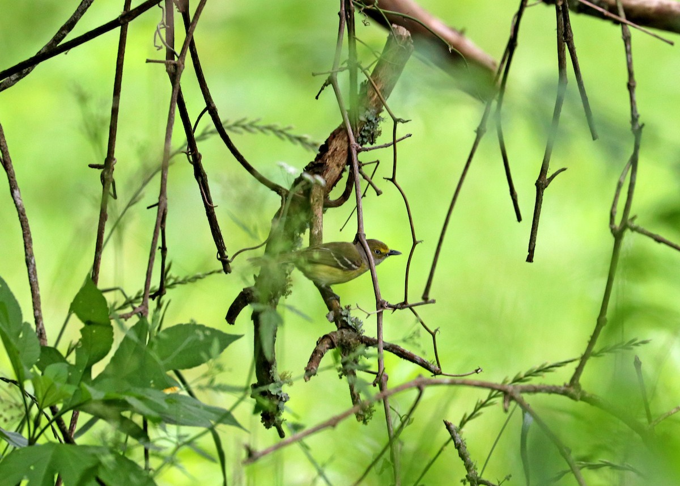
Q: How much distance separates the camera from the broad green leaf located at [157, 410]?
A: 94.8cm
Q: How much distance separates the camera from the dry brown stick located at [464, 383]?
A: 87.9cm
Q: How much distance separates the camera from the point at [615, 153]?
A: 87.8cm
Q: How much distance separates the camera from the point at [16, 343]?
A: 94.3cm
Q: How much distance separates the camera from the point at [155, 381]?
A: 95.6cm
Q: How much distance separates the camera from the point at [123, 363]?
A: 97.5cm
